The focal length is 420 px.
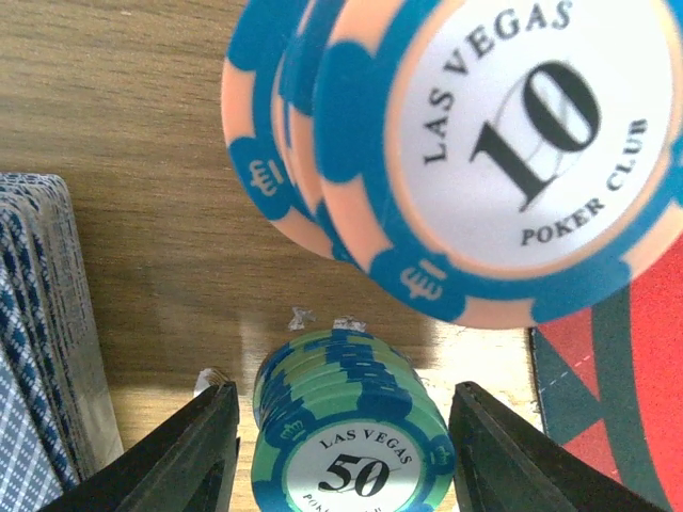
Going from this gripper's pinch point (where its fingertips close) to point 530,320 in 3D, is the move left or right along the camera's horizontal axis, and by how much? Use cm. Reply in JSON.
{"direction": "right", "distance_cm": 1.9}

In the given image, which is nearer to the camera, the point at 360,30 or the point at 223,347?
the point at 360,30

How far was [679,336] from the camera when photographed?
0.353ft

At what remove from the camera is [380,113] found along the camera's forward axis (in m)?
0.04

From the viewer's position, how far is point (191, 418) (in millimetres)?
76

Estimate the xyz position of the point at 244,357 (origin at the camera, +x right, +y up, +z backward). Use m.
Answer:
(-0.023, -0.023, -0.100)

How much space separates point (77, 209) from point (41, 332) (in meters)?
0.03

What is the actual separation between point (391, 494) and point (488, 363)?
4.3 cm

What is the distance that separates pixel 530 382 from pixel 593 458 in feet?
0.11

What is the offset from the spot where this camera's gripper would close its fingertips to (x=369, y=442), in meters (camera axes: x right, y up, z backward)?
(0.005, 0.001, 0.019)

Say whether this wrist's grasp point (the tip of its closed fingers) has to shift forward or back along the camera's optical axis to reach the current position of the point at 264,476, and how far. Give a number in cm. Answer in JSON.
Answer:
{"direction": "back", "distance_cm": 1.9}

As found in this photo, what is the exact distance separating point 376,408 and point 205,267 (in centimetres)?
4.7

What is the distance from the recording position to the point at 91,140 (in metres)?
0.08

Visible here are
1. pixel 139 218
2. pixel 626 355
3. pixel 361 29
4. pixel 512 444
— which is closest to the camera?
pixel 361 29

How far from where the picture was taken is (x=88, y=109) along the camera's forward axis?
0.257 feet

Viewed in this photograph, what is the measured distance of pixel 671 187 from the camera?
1.59 inches

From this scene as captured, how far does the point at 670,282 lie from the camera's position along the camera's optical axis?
0.10 metres

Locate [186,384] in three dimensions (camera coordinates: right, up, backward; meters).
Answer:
(-0.037, -0.030, -0.101)

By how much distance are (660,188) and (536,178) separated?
0.043 ft

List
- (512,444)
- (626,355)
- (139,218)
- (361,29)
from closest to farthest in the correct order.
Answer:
1. (361,29)
2. (512,444)
3. (139,218)
4. (626,355)

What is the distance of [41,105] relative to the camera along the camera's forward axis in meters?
0.08

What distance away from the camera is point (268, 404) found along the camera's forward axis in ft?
0.27

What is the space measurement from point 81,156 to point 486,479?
0.10 m

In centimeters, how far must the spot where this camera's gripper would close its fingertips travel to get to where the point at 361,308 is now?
2.3

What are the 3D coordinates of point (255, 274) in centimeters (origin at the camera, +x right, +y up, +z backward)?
(-1.9, -0.3, -9.3)

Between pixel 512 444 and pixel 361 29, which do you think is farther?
pixel 512 444

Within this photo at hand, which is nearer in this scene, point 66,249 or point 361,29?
point 361,29
